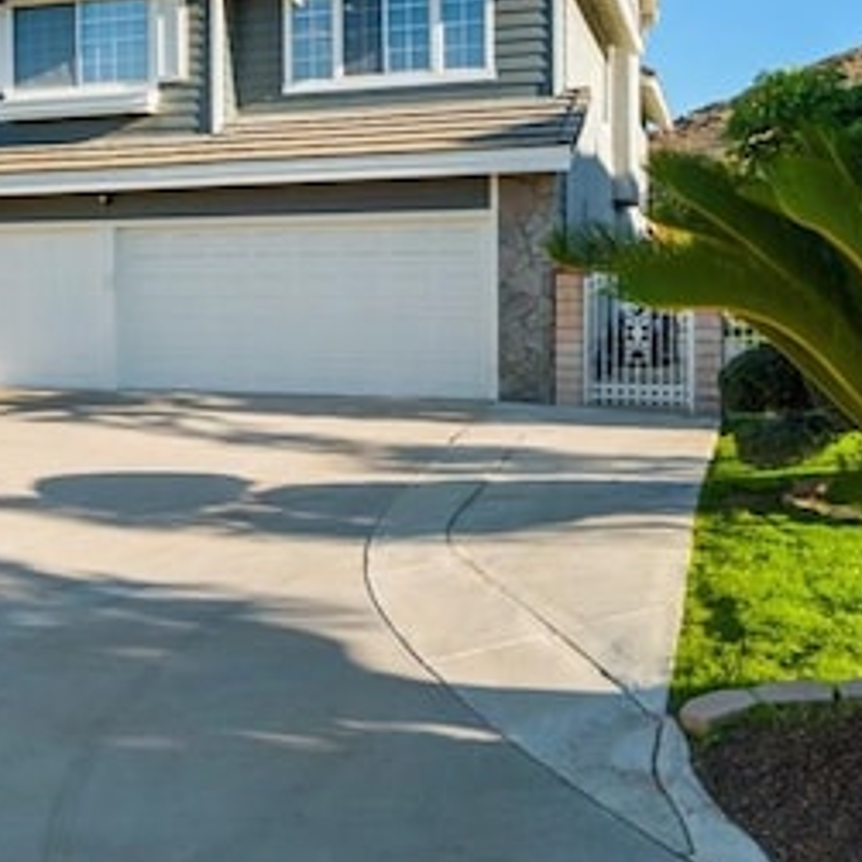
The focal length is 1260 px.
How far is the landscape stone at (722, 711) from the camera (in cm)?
532.4
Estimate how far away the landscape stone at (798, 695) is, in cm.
537.5
